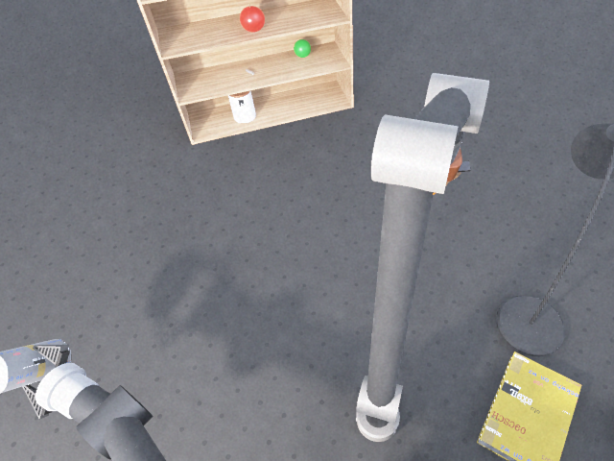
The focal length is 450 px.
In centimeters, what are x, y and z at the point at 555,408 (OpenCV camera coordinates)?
(50.2, 35.9, 87.3)

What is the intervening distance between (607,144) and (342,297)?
66.5cm

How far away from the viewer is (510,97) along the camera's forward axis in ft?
5.054

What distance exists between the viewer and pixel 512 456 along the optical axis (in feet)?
2.722

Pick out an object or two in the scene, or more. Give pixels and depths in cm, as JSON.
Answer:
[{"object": "can", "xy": [15, 368], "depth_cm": 78.1}]

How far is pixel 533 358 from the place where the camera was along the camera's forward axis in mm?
968

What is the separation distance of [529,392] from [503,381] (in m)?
0.053

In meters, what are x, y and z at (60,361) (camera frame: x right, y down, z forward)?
(-0.411, 0.220, 0.796)

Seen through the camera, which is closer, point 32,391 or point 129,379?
point 32,391

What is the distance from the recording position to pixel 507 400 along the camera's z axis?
0.892m

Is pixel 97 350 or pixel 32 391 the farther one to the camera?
pixel 97 350

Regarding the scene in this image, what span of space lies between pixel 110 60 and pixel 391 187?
180.0 centimetres

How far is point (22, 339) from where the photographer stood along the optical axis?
1129 mm

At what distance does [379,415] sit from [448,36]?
1.582 m

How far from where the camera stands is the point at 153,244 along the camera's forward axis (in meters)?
1.274

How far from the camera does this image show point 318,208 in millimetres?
1299

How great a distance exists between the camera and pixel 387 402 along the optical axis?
2.568 feet

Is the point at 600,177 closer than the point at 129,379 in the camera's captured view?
Yes
